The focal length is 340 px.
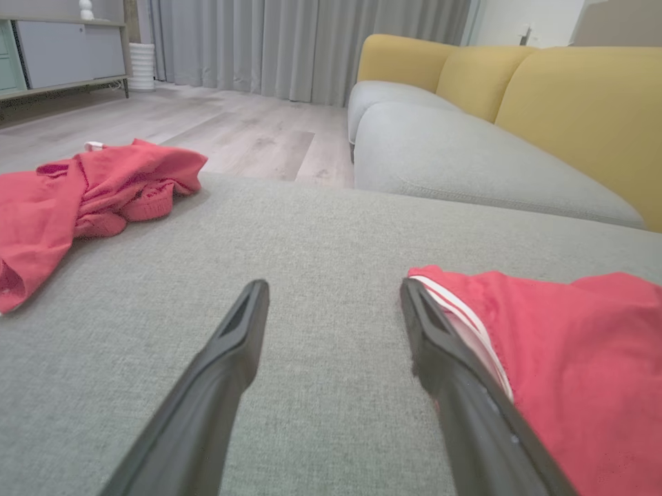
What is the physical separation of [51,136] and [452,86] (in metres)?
2.258

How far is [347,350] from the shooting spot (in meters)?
0.203

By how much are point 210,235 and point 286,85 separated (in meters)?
3.519

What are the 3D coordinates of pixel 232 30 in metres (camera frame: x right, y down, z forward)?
(-0.923, -2.030, 3.194)

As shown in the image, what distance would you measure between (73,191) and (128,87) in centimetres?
302.5

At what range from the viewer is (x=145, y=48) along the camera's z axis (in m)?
2.670

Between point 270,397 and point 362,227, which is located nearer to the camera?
point 270,397

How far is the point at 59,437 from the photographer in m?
0.145

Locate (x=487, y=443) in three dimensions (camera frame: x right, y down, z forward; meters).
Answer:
(0.029, 0.036, 0.059)

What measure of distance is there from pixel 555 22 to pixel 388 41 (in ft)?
3.791

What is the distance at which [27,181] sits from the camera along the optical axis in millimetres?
301

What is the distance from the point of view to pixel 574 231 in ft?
1.332

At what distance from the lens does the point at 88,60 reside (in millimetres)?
2067

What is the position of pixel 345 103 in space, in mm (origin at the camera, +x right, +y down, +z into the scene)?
(149, -1456, 3473)

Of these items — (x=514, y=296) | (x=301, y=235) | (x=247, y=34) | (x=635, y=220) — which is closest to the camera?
(x=514, y=296)

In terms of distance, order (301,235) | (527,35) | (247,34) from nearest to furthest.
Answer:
1. (301,235)
2. (527,35)
3. (247,34)

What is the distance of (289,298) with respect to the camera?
236 mm

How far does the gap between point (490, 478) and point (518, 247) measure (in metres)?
0.331

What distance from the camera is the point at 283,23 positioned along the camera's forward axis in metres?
3.155

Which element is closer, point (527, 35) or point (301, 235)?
point (301, 235)

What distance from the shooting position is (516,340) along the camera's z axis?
0.628 feet

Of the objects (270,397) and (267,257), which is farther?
(267,257)

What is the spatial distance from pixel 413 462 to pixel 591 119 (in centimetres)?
114.9
